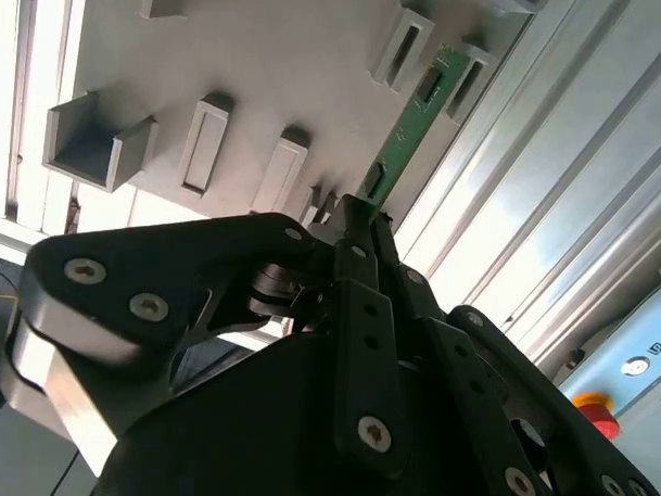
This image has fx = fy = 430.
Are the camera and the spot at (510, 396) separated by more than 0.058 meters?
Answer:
Yes
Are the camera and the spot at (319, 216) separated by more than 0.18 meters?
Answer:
Yes
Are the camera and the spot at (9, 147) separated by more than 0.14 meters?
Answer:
Yes
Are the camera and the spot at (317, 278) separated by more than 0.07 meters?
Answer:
Yes
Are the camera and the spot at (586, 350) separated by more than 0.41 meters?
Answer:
No
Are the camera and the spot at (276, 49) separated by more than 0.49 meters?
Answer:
No
